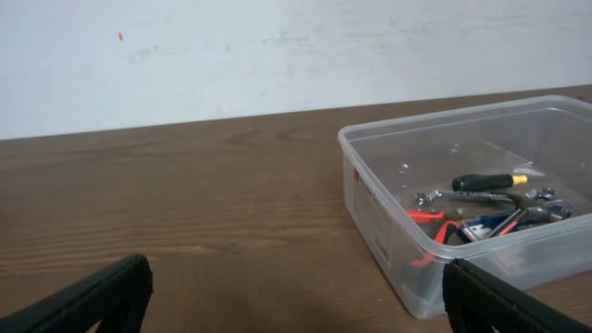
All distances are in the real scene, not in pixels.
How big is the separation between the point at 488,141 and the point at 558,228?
0.218m

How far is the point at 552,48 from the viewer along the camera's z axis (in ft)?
2.007

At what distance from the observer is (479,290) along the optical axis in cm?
7.7

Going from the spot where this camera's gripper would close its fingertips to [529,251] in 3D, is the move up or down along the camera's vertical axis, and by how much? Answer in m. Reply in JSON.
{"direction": "down", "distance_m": 0.027}

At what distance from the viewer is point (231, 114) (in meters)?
0.591

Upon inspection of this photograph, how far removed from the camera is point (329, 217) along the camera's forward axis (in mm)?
356

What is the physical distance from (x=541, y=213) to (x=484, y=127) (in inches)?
4.71

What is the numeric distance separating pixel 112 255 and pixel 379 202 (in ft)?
0.931

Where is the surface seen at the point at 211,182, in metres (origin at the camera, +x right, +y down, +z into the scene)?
(-0.122, 0.023, 0.425)

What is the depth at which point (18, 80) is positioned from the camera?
20.18 inches

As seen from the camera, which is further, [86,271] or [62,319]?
[86,271]

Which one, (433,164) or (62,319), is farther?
(433,164)

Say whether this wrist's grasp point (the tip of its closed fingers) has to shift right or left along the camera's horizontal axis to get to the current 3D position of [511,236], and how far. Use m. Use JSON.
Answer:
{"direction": "right", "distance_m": 0.145}

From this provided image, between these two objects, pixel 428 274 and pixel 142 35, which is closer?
pixel 428 274

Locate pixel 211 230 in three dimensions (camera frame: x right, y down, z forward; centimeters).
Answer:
(-10.0, 7.4, 34.5)

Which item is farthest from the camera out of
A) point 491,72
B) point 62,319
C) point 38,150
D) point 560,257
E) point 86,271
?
point 491,72

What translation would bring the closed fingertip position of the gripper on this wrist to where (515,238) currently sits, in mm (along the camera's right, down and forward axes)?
(147, 14, 104)

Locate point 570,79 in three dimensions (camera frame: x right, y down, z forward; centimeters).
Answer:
(60.0, -19.3, 65.5)

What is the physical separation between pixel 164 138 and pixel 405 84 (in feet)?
1.570

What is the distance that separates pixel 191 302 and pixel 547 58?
0.792 m

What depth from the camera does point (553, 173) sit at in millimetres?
397

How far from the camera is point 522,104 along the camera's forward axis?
1.248ft

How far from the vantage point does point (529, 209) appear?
1.057 ft

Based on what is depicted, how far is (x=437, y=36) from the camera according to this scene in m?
0.562

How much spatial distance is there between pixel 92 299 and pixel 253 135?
47.5 cm

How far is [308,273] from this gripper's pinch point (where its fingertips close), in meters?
0.209

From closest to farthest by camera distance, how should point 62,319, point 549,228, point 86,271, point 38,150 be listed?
point 62,319 → point 549,228 → point 86,271 → point 38,150
